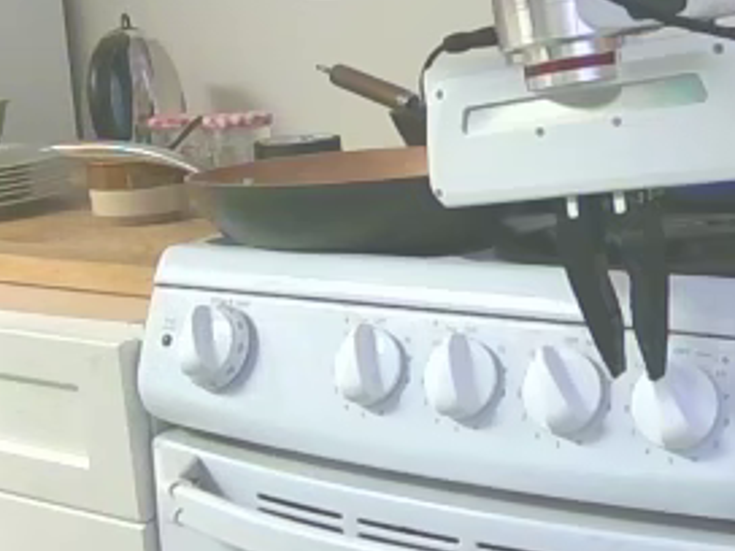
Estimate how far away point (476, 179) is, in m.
0.59
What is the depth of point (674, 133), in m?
0.52
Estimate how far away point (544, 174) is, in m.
0.56
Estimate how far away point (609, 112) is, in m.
0.54
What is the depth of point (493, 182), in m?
0.58
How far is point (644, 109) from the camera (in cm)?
52.9
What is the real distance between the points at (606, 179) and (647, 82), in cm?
5.4
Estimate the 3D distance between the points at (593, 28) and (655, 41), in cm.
3.0
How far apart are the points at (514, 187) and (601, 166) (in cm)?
5.4
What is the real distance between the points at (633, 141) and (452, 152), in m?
0.11
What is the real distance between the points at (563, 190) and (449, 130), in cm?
7.6
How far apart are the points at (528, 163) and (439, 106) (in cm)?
6.4
